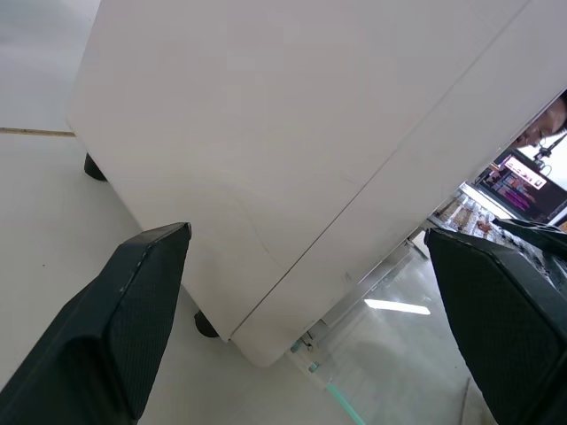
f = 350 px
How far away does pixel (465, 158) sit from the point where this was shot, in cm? Looks like 9.4 cm.
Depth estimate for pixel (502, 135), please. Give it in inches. It's about 3.5 in away.
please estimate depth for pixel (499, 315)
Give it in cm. Roughly 6.9 cm from the viewpoint.
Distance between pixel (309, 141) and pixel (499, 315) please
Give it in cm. Approximately 7.2 cm.
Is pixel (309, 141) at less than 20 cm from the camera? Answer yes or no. yes
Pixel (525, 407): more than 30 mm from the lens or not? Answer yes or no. yes
